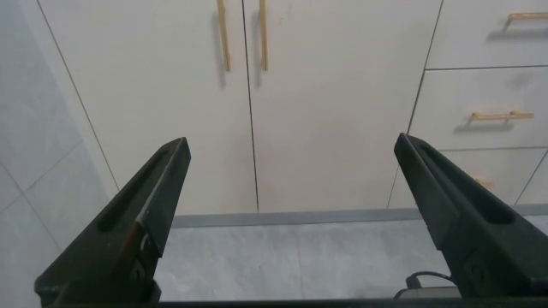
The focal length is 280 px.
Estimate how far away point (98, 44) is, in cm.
55.2
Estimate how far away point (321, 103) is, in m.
0.65
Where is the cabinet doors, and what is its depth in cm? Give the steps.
Location: (325, 102)
Edges: (251, 106), (412, 106)
Size in pixels = 412 - 251 = 161 px
Real size ≈ 37.9 cm
Depth = focal length × real size / size in pixels = 280 × 37.9 / 161 = 65.9 cm
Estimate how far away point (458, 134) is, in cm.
71.4
